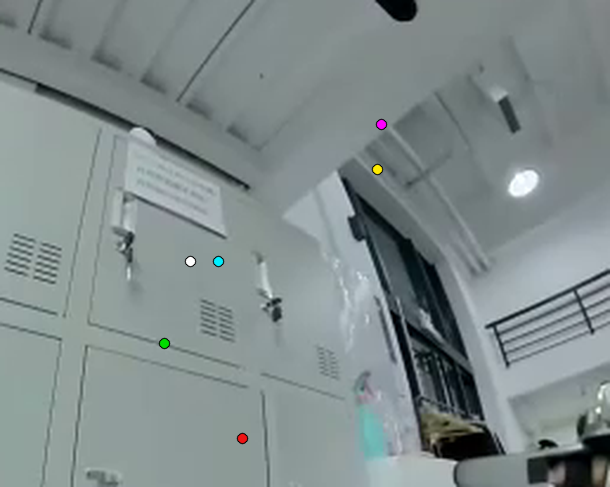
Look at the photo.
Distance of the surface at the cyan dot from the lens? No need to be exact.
63 centimeters
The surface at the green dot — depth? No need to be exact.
43 centimeters
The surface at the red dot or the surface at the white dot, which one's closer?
the surface at the red dot
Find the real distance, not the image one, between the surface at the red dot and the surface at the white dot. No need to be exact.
29 centimeters
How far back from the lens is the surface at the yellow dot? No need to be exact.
499 centimeters
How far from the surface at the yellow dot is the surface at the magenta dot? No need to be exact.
332 centimeters
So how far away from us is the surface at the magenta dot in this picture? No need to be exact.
174 centimeters
